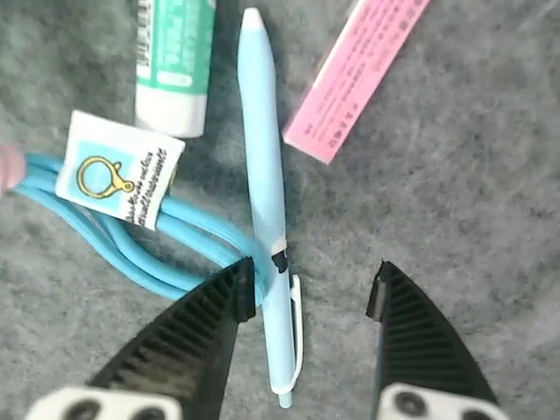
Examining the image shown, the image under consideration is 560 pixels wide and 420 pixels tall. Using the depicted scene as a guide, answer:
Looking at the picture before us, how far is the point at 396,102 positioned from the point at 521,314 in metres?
0.096

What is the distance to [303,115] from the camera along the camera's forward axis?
0.365 ft

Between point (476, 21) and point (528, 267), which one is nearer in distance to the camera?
point (476, 21)

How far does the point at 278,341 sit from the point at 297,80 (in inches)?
3.71

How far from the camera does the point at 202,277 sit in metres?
0.147

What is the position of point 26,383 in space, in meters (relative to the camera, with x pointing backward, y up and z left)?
(-0.165, -0.073, 0.110)

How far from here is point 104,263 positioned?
14.5 cm

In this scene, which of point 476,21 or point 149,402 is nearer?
point 149,402

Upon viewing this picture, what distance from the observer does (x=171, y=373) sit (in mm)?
84

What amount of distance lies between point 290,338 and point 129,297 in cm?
6.3

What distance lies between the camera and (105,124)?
0.365 feet

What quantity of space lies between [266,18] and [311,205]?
6.0 centimetres

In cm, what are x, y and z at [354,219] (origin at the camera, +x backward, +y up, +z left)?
(-13.9, -0.3, -2.3)

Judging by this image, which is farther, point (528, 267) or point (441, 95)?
point (528, 267)

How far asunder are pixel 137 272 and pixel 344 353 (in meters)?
0.086

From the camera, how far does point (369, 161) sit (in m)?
0.132

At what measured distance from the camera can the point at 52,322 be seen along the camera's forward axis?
15.4cm

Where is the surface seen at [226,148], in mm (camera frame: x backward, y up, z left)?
(-130, 21, 21)

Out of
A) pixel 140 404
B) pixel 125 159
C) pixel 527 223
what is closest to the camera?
pixel 140 404

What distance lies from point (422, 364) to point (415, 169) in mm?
68

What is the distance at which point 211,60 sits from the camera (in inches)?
4.76

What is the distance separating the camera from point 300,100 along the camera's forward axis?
0.125 metres

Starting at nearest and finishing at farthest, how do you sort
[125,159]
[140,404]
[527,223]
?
[140,404] < [125,159] < [527,223]
